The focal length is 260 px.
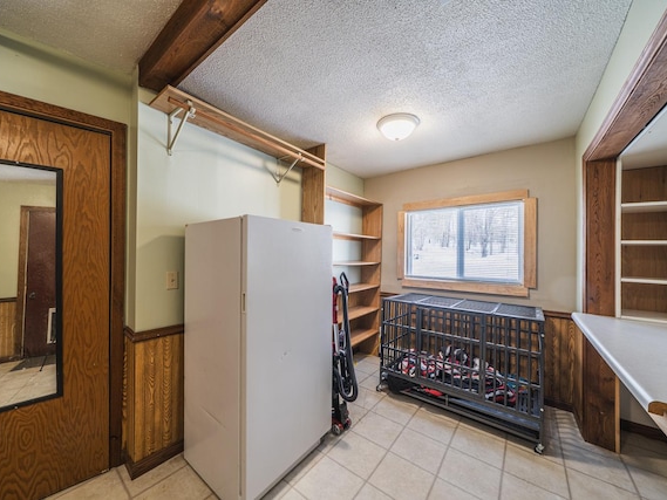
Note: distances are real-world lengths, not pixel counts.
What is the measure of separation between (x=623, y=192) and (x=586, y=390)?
151cm

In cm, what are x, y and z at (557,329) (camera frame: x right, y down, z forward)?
(202, 72, 252)

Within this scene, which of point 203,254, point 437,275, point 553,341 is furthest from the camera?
point 437,275

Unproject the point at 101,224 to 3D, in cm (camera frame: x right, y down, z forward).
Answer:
(-144, -16, 156)

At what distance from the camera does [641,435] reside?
210cm

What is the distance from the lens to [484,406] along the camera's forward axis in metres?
2.25

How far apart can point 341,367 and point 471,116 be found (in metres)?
2.21

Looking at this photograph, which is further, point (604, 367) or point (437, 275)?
point (437, 275)

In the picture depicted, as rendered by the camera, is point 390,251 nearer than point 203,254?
No

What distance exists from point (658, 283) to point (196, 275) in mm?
2991

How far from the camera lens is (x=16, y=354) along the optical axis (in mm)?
1342

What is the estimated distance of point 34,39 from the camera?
52.7 inches

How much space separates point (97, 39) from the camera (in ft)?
4.46

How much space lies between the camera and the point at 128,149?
5.46 ft

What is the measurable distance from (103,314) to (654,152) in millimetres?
3734

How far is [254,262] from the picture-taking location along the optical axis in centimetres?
137

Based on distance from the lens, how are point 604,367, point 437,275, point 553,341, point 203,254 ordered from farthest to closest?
point 437,275, point 553,341, point 604,367, point 203,254

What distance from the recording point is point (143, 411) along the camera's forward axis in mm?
1594

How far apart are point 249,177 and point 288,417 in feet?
6.01

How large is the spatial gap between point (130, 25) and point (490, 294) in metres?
3.48

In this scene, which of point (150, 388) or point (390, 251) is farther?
point (390, 251)

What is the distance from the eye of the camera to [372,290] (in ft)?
11.9

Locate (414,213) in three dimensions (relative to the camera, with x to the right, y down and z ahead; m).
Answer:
(1.01, -0.46, 3.42)
